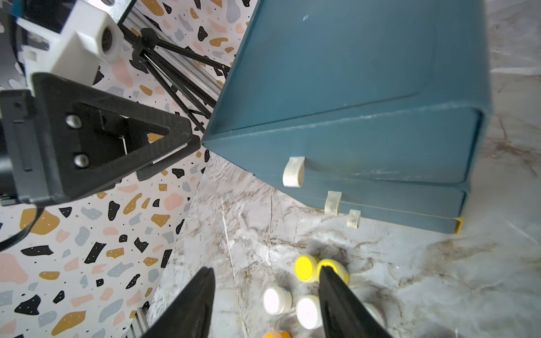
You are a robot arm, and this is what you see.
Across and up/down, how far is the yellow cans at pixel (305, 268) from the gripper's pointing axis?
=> right by 5.4cm; down by 15.1cm
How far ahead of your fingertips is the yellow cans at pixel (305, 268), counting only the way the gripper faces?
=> ~11.9cm
